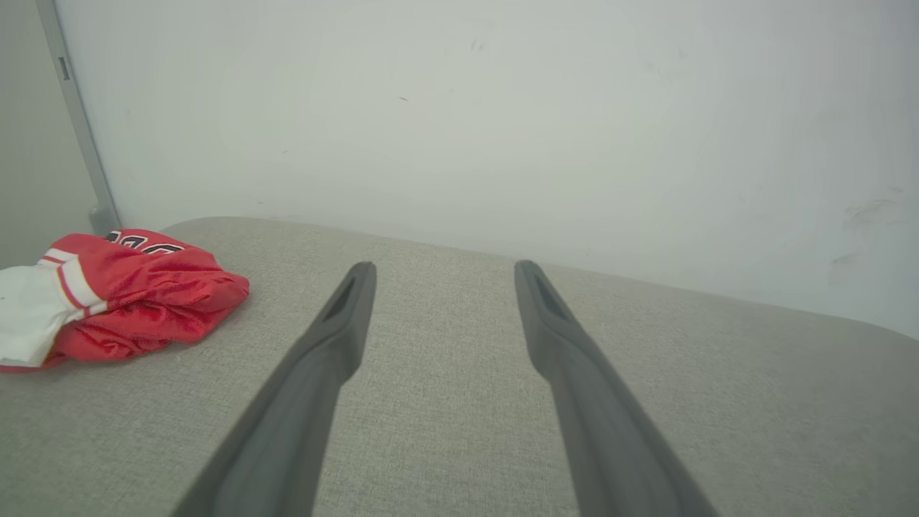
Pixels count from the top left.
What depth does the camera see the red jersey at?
It's 249 millimetres away.
